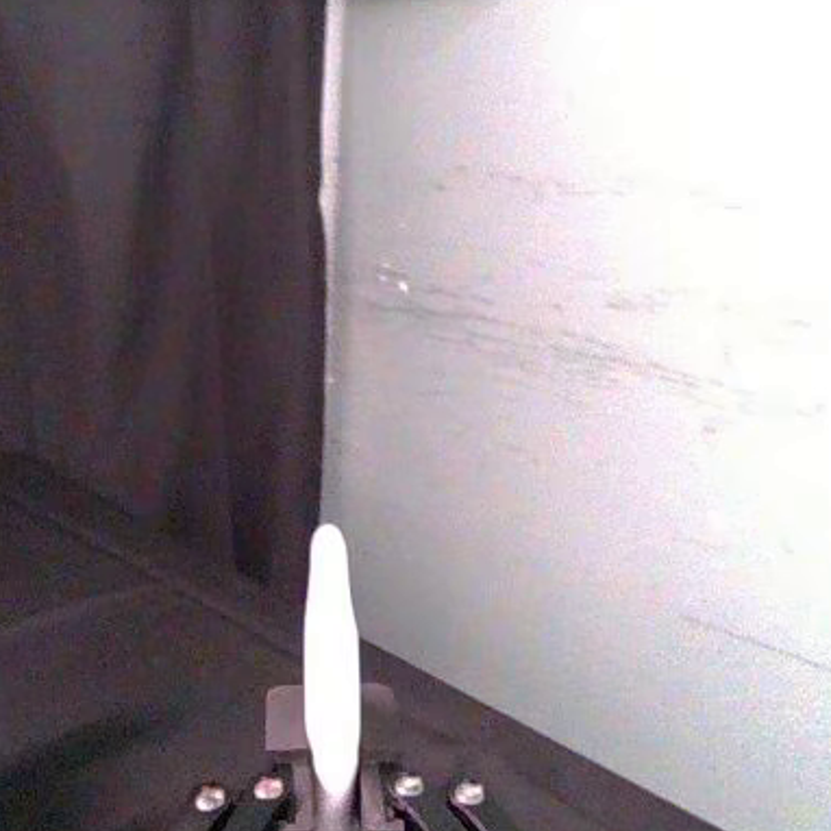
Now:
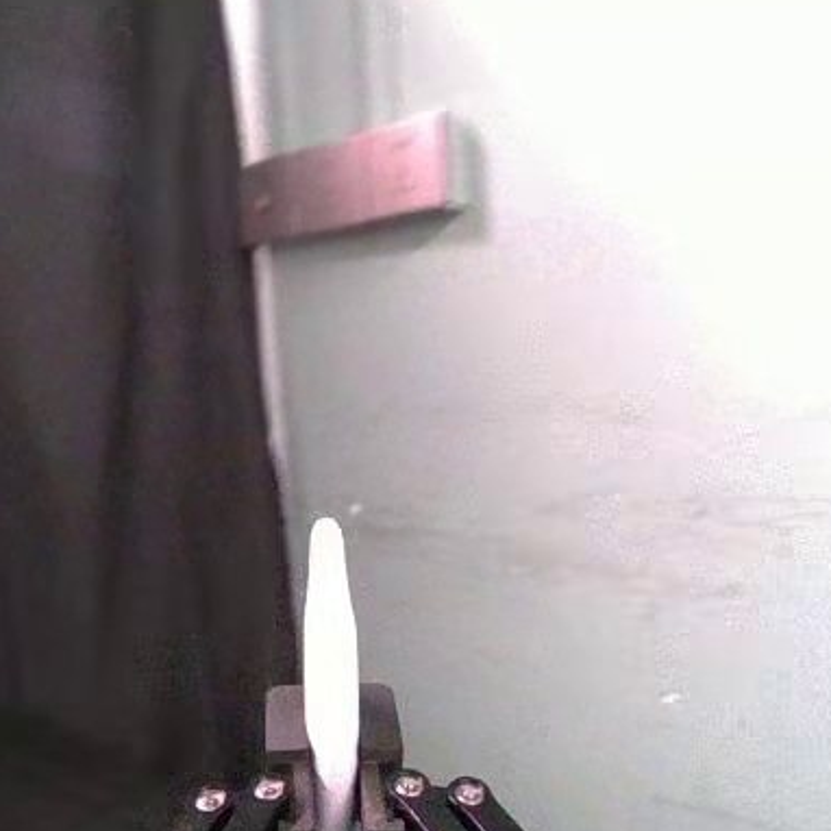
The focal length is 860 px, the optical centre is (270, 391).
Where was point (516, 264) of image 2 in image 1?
[637, 7]
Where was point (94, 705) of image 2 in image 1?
[106, 456]
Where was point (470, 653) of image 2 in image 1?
[503, 448]
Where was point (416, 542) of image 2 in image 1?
[463, 326]
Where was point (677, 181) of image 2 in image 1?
out of view
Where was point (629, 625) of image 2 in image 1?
[685, 435]
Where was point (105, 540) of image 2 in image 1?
[130, 288]
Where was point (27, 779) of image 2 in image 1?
[28, 513]
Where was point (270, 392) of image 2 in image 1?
[325, 147]
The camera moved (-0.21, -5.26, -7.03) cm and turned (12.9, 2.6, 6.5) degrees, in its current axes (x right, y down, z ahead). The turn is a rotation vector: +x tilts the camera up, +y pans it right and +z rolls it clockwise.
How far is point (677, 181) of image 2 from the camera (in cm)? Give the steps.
Same point in image 1: out of view, so can't triangulate
Depth by eye ≈ 69.8 cm
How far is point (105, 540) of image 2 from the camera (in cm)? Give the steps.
Same point in image 1: (130, 288)
Lens distortion: small
Corrected for the turn = (130, 288) rotated by (-12.9, -2.6, -6.5) degrees = (90, 501)
Disparity in y = 501 - 540 = -39 px
Pixels from centre = 501 - 391 = 110 px
Depth = (focal length × move down - pixels from centre × move ahead) / disparity = (860 × (-5.26) - 110 × (-7.03)) / (-39) = (-4523.6 - (-773.3)) / (-39) = -3750.3 / (-39) = 96.2 cm
